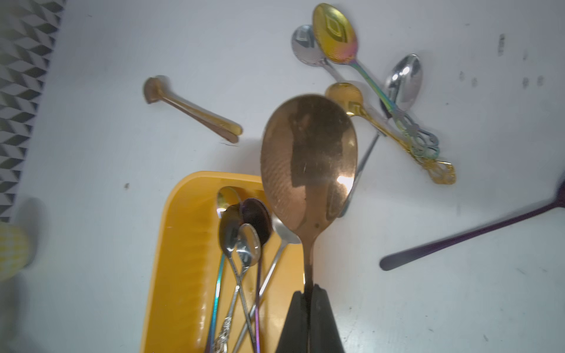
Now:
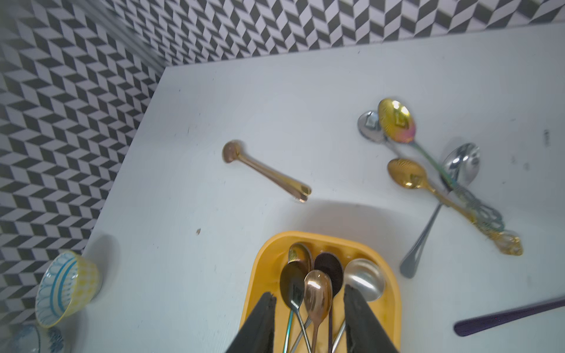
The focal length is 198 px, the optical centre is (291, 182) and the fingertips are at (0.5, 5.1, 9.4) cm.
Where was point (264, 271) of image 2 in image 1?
[184, 219]
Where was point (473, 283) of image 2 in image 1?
[402, 217]
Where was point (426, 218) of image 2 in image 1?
[362, 151]
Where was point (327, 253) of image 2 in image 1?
[254, 198]
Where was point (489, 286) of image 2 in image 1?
[418, 218]
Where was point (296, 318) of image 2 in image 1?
[230, 267]
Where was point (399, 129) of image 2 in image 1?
[336, 42]
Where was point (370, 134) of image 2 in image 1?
[305, 54]
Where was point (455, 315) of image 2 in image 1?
[381, 251]
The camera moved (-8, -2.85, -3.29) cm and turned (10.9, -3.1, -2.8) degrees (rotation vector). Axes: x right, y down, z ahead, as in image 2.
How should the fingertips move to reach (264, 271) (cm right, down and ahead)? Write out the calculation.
Match in image 1: (184, 219)
Lens distortion: small
Corrected for the turn = (184, 219) rotated by (-10.9, 3.1, 2.8) degrees = (190, 253)
Parallax in x = 190 - 264 = -74 px
Pixels from centre = 190 - 291 = -101 px
Depth = (focal length * move right - pixels from centre * move ahead) / parallax = (198 * (-8) - (-101) * (-3.29)) / (-74) = (-1584 - 332.29) / (-74) = -1916.29 / (-74) = 25.9 cm
Right of the camera ~ -3.5 cm
Down from the camera ~ 10.8 cm
Offset = (right, down, depth) - fingertips = (-3.5, 10.8, 25.9) - (0.5, 5.1, 9.4) = (-4.0, 5.7, 16.5) cm
Between the fingers? no
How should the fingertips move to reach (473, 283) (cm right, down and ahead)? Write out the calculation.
Match in image 1: (402, 217)
Lens distortion: small
Corrected for the turn = (402, 217) rotated by (-10.9, 3.1, 2.8) degrees = (421, 266)
Parallax in x = 421 - 473 = -52 px
Pixels from centre = 421 - 291 = 130 px
Depth = (focal length * move right - pixels from centre * move ahead) / parallax = (198 * (-8) - 130 * (-3.29)) / (-52) = (-1584 - (-427.7)) / (-52) = -1156.3 / (-52) = 22.2 cm
Right of the camera ~ 20.4 cm
Down from the camera ~ 10.6 cm
Offset = (right, down, depth) - fingertips = (20.4, 10.6, 22.2) - (0.5, 5.1, 9.4) = (19.9, 5.5, 12.8) cm
Between the fingers? no
